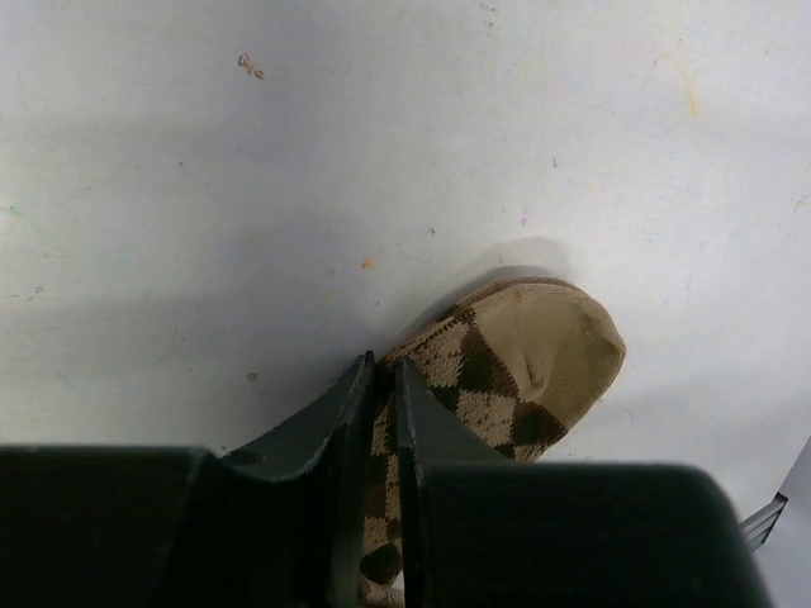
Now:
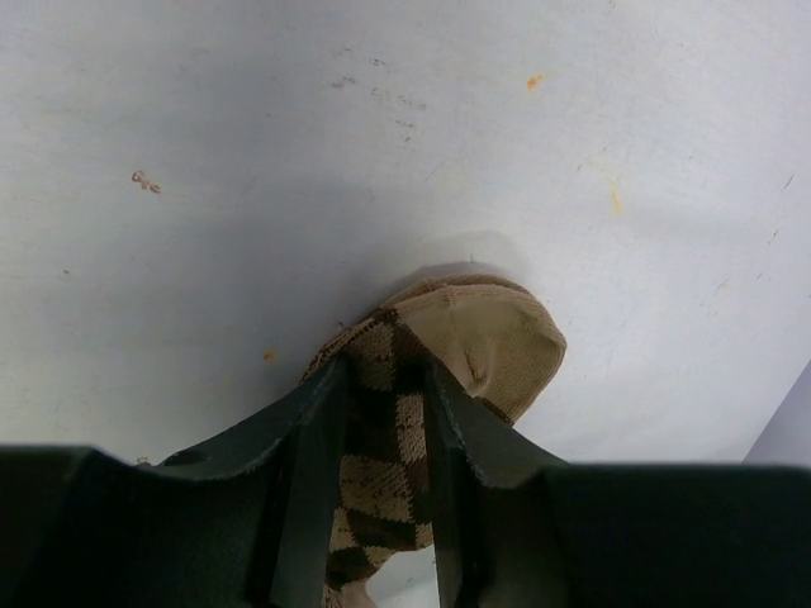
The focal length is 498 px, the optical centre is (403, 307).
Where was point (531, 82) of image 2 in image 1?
out of view
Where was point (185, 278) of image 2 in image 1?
[288, 174]
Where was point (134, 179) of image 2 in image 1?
[240, 63]
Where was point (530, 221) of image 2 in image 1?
[609, 121]
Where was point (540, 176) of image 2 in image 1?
[618, 70]
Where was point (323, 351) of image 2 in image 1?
moved
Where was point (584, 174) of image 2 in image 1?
[661, 69]
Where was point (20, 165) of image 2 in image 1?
[139, 45]
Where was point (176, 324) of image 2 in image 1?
[281, 225]
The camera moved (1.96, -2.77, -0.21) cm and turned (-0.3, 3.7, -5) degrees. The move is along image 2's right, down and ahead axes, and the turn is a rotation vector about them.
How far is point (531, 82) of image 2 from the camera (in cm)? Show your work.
Match in image 1: out of view, so can't triangulate
Estimated depth ~ 14.3 cm
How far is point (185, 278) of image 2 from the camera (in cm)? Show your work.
Match in image 1: (288, 174)
Lens distortion: small
Corrected for the turn = (288, 174) rotated by (0.3, -3.7, 5) degrees = (266, 158)
Parallax in y = 158 - 278 = -120 px
Pixels from centre = 158 - 307 = -149 px
Depth = (focal length * move down - pixels from centre * move ahead) / parallax = (498 * (-2.77) - (-149) * (-0.21)) / (-120) = (-1379.46 - 31.29) / (-120) = -1410.75 / (-120) = 11.8 cm
